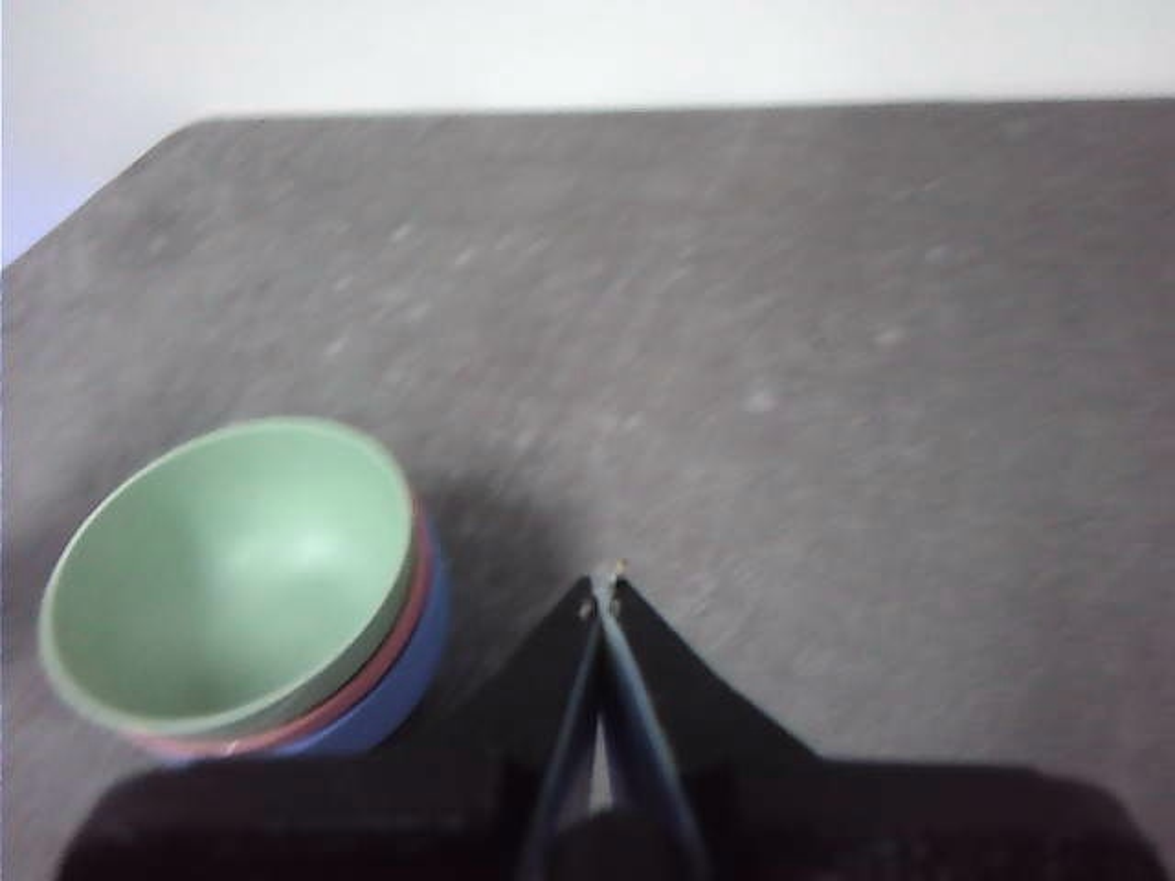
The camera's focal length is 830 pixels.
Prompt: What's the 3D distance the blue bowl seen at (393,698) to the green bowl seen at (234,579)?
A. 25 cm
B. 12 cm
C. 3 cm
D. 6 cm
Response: B

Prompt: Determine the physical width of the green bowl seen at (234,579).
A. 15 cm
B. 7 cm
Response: A

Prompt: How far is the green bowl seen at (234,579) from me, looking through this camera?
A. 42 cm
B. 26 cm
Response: A

